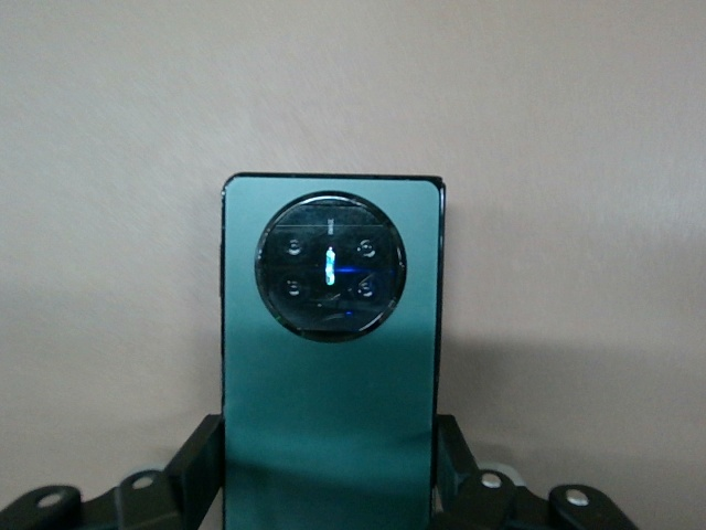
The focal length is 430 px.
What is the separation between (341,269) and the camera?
127mm

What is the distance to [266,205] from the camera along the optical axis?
0.126 meters

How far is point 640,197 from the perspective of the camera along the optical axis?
0.161 meters

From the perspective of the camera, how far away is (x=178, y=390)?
16.0 cm

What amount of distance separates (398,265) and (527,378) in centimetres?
7.6

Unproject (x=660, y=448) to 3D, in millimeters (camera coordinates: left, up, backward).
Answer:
(-116, -68, -162)

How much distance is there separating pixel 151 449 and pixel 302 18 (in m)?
0.172

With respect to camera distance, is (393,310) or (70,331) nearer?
(393,310)

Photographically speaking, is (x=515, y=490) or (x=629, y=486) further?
(x=629, y=486)

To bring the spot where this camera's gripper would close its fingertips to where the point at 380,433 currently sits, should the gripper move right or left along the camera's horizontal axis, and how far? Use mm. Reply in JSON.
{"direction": "right", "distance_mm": 18}

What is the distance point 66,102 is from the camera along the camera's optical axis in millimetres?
159

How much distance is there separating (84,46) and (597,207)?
20.2 cm

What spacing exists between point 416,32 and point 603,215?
0.099 metres

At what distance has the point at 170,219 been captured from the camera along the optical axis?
0.160 meters

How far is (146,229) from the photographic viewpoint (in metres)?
0.160

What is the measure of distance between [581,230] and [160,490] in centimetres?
16.1

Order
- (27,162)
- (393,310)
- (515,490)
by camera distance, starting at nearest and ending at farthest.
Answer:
(515,490) → (393,310) → (27,162)

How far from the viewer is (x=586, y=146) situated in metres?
0.160

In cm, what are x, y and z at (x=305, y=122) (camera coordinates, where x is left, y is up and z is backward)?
(1.9, 5.5, -16.0)

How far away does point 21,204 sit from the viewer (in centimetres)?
15.9

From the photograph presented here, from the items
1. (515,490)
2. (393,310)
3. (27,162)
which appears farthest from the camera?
(27,162)

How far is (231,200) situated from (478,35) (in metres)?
0.112

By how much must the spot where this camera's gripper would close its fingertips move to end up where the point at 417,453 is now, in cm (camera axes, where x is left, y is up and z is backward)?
(-2.9, 0.5, 3.1)

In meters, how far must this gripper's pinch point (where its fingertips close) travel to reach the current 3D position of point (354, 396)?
0.039

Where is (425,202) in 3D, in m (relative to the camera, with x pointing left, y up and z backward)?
(-0.020, 0.020, -0.125)

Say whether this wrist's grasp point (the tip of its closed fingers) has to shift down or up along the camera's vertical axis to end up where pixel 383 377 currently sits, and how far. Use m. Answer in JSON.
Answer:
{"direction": "up", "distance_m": 0.029}

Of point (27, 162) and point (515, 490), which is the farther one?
point (27, 162)
